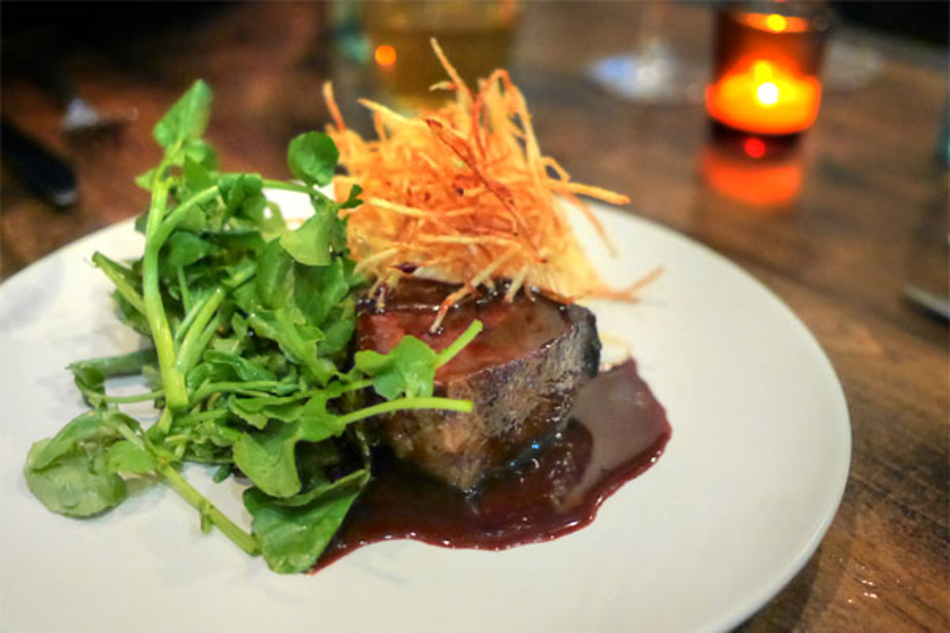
viewer distance to the steak located at (483, 374) (mm): 389
the spot at (3, 502) depth (mm): 359
the watercress stem located at (407, 404) depth value (mm): 363
deeper object, the spot at (124, 48) vs the watercress leaf located at (296, 527): spot at (124, 48)
